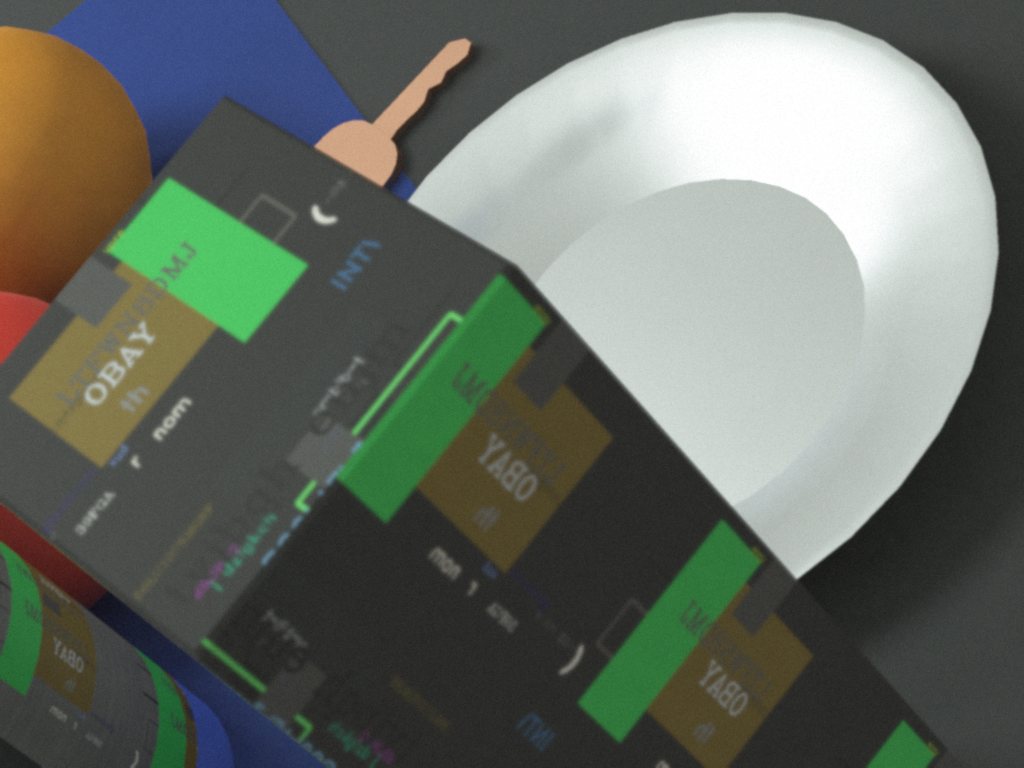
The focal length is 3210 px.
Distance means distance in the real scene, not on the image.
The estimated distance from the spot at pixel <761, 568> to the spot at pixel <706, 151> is 25.1 cm.
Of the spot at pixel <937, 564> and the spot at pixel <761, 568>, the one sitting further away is the spot at pixel <937, 564>.
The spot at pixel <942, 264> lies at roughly 66.4 cm from the camera.
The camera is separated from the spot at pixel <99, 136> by 77.1 cm.
